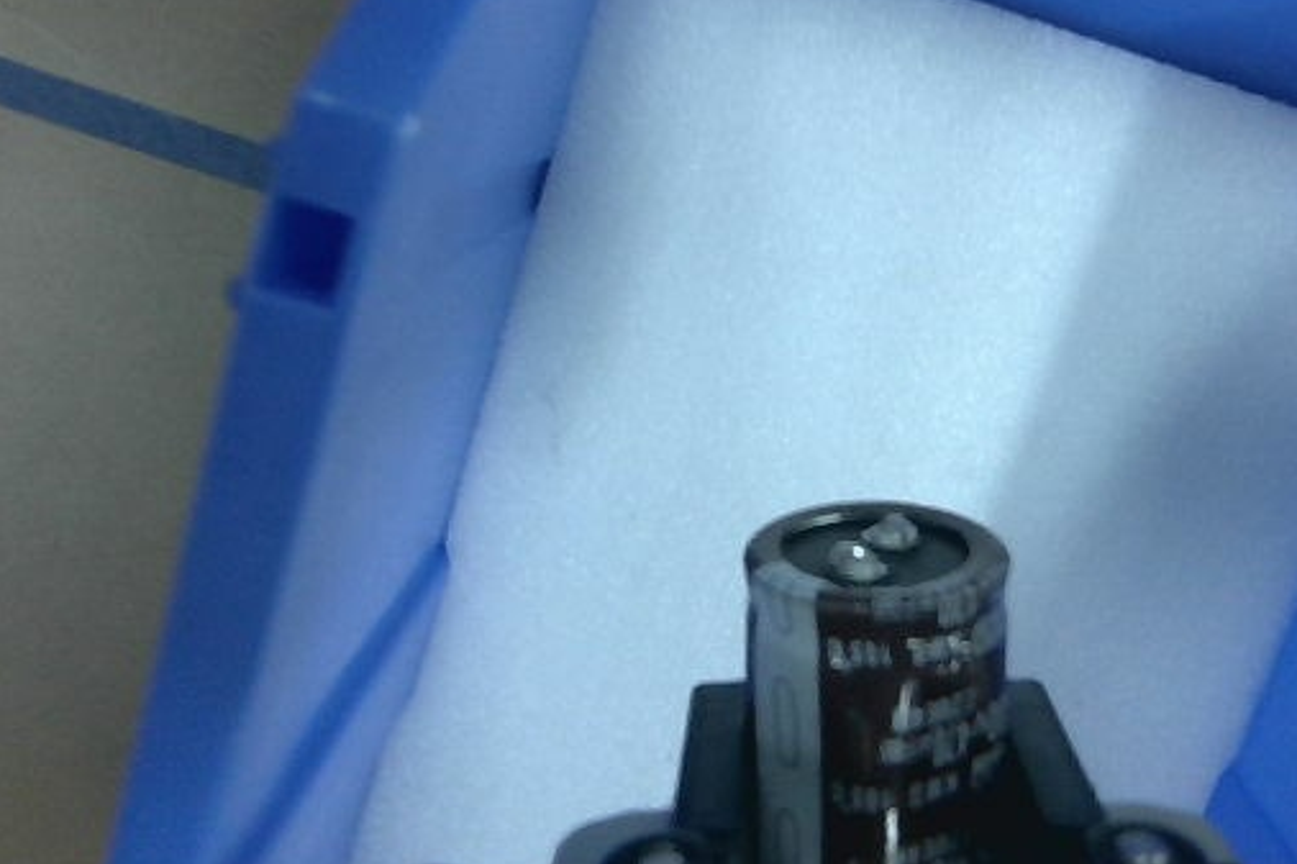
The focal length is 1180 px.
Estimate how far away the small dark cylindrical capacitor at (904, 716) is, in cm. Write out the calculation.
Physical size ~ 2.9 cm
Edge pixels: (754, 716), (1003, 716)
Size in pixels = 1003 - 754 = 249 px
Depth = focal length * physical size / size in pixels = 1180 * 2.9 / 249 = 13.7 cm
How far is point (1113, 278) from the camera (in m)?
0.266
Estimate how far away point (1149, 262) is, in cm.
26.6
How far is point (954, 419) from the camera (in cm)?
26.9
